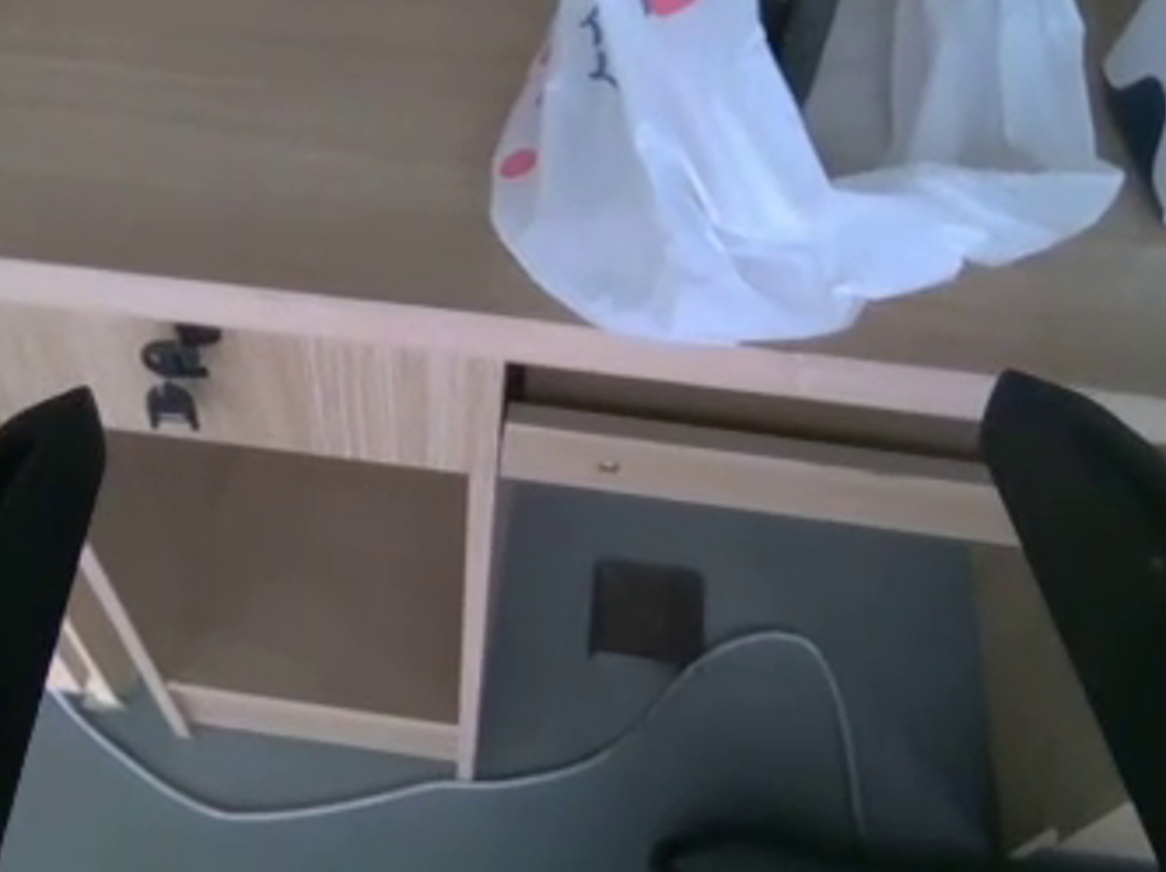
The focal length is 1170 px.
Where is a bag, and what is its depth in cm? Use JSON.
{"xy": [716, 152], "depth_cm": 39.9}
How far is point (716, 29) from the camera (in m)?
0.393
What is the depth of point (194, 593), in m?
1.056
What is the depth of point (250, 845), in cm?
107.4
